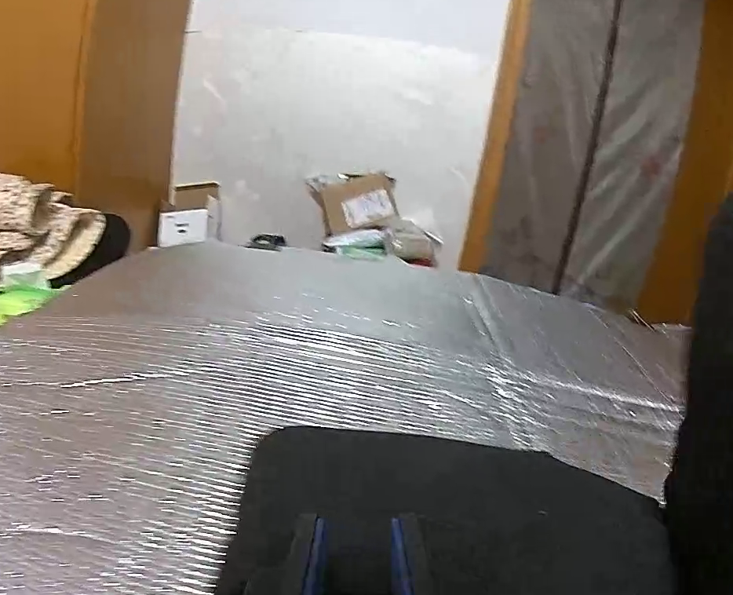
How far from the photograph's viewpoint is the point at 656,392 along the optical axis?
1.476 feet

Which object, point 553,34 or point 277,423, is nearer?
point 277,423

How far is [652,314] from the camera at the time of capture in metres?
1.634

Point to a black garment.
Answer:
(468, 503)

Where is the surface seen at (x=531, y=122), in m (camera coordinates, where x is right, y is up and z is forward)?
(0.586, 0.660, 1.603)

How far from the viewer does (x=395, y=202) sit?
1.473 m

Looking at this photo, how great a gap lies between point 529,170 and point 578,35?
588 millimetres

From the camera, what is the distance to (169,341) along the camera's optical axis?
38.6cm

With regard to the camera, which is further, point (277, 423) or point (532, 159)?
point (532, 159)

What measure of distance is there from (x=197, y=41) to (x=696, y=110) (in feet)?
5.829

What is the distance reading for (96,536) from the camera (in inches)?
7.40

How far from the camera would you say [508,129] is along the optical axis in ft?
4.502

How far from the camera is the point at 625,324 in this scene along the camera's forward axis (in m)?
0.654

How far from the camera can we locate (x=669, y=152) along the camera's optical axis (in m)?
1.581

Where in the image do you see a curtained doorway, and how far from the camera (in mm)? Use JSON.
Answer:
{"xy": [609, 126], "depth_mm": 1584}

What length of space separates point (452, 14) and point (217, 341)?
1313 mm

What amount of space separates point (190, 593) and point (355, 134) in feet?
4.565

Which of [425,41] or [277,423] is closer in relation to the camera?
[277,423]

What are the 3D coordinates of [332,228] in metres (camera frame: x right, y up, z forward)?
(-0.094, 0.196, 1.343)
